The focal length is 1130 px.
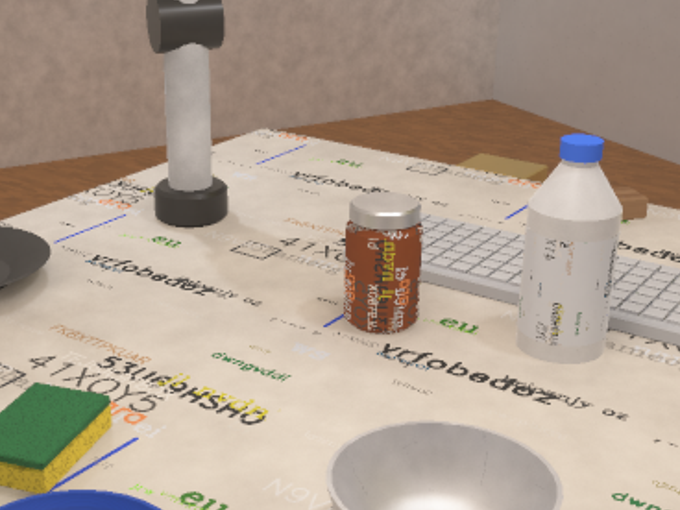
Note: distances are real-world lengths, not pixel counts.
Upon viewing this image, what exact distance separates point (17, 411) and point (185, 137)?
0.442 m

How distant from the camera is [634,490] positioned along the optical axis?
0.713m

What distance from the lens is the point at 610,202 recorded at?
84.2 cm

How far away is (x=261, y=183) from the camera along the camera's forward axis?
4.170 ft

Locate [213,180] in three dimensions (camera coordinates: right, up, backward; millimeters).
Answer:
(-131, 77, -1168)

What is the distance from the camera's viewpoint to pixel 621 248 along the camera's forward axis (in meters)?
1.102

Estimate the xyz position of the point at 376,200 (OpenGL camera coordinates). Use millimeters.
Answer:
(28, 43, -902)

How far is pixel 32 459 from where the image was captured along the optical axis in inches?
26.74

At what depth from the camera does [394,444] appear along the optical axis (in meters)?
0.685

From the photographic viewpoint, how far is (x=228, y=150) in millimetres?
1391

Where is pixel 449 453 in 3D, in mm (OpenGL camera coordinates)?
(66, -120, -689)

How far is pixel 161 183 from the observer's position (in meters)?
1.154

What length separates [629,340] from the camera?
0.913 metres
